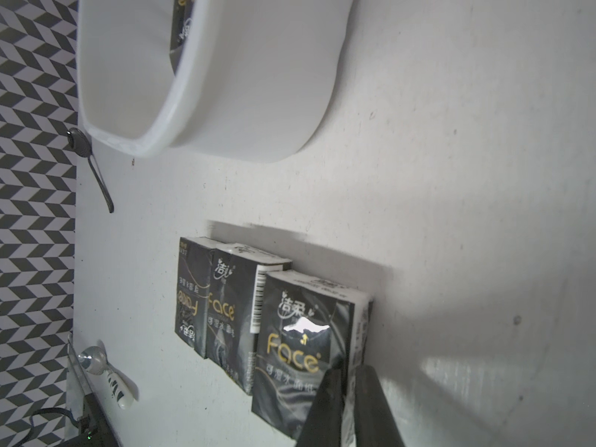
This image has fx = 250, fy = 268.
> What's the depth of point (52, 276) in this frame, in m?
0.555 meters
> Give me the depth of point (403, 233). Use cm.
9.1 centimeters
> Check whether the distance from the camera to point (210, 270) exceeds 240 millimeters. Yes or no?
no
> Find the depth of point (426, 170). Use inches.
3.4 inches
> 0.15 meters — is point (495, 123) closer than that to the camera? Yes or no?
yes
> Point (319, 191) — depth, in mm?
118 millimeters
